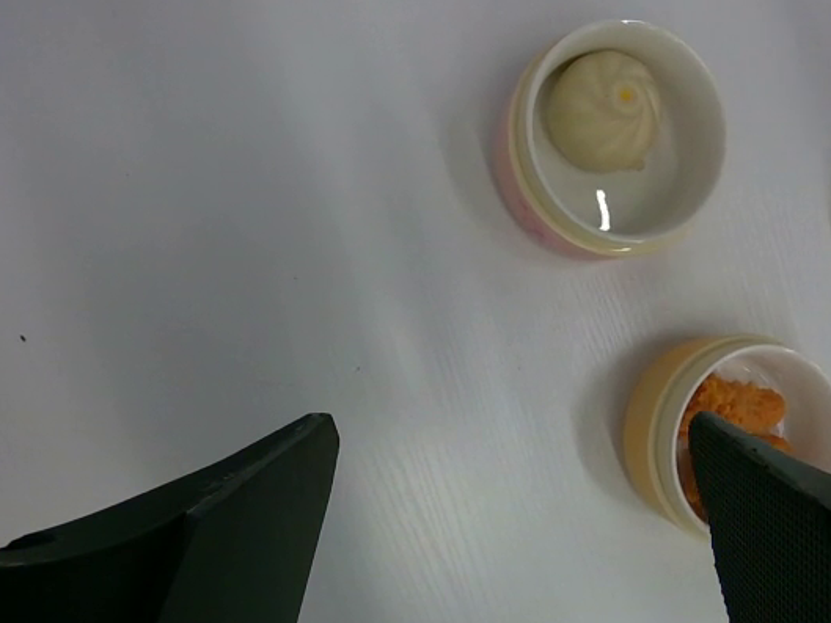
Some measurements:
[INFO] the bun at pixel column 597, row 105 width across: 6 centimetres.
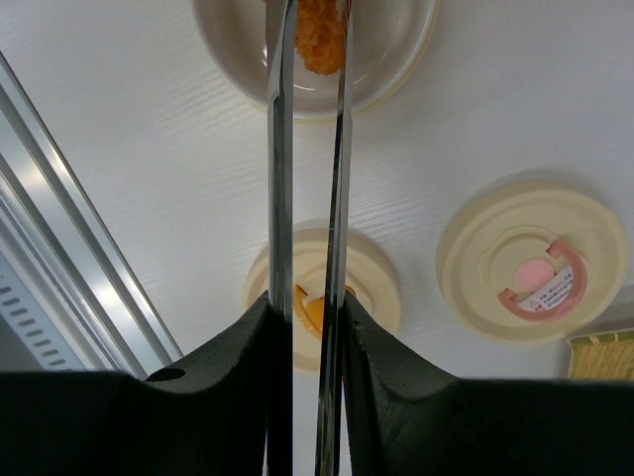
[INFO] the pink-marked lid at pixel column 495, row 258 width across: 12 centimetres.
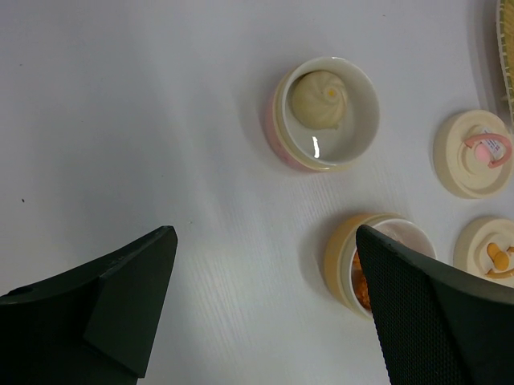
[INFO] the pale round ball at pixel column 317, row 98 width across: 6 centimetres.
